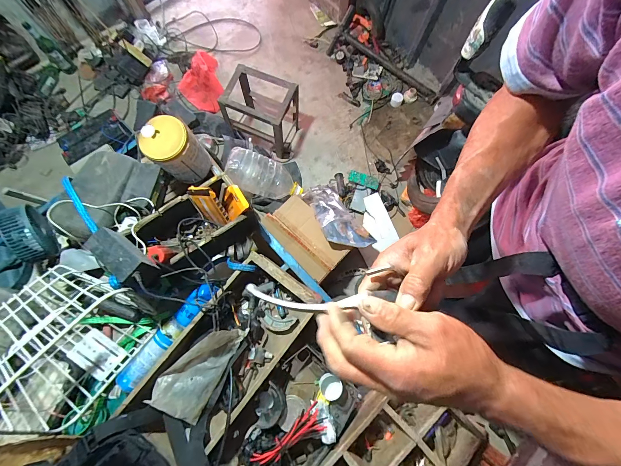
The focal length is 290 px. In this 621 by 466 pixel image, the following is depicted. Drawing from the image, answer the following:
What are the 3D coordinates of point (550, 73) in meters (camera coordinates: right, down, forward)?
(0.247, -0.165, 0.298)

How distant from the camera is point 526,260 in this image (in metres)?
0.388

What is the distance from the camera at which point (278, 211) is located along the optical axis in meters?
1.098

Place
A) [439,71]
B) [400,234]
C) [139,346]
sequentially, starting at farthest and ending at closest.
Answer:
[439,71] → [400,234] → [139,346]

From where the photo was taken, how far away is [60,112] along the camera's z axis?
1.360 metres

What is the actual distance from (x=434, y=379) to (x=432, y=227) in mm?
148

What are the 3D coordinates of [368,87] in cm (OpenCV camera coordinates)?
(30.5, -76.1, 150.8)

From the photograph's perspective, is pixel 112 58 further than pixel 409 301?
Yes

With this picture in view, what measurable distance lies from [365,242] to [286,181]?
41.8 cm

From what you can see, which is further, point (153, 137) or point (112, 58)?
point (112, 58)

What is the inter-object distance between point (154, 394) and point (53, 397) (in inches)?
10.32

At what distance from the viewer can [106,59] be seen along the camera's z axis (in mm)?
1478

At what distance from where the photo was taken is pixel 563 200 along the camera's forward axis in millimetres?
289

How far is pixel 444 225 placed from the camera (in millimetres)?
300

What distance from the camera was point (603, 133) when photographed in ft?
0.731

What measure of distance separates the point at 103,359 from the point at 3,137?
4.075ft

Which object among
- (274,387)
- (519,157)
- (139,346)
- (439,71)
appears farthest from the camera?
(439,71)

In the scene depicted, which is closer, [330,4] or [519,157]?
[519,157]

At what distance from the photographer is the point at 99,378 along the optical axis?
2.443ft

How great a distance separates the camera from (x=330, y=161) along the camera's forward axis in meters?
1.384

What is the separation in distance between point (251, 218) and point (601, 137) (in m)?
0.689

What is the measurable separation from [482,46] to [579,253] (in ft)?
2.287

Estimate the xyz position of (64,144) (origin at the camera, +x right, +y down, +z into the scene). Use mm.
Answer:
(-1004, -363, 1181)
